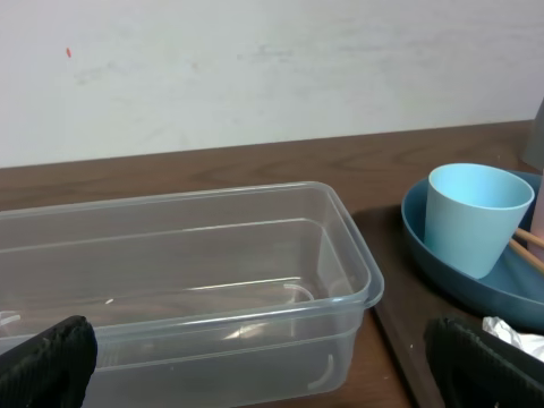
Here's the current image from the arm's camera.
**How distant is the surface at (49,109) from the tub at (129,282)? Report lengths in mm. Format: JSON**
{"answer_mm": 365}

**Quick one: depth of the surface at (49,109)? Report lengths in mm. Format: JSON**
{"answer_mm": 535}

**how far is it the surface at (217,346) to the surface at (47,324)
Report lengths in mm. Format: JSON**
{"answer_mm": 192}

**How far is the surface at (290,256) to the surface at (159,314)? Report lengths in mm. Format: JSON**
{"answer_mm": 125}

